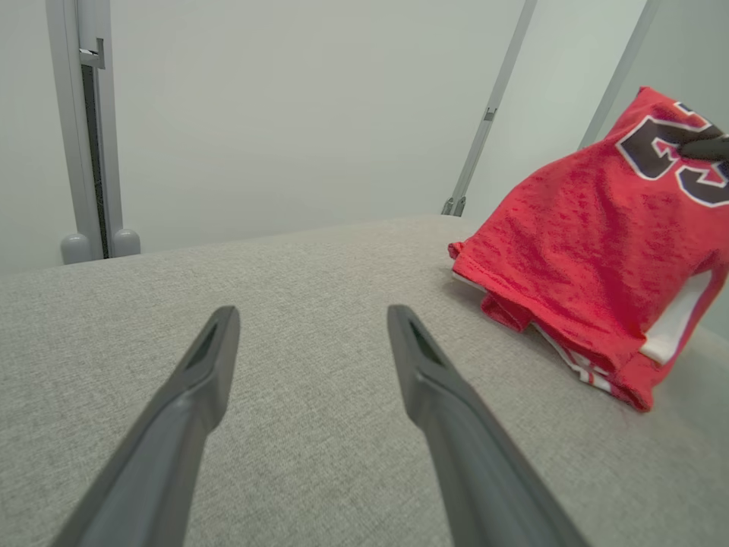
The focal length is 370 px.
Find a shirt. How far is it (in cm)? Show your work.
Position in the image: (594, 259)
Edges: (544, 334), (703, 117)
Size in the image = sqrt((703 - 544)^2 + (334 - 117)^2) = 269 px
Actual size: about 18.9 cm
Depth = focal length * actual size / size in the image = 370 * 18.9 / 269 = 26.0 cm
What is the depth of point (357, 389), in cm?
20.4
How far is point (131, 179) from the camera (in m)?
0.58
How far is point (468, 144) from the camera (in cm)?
109.8
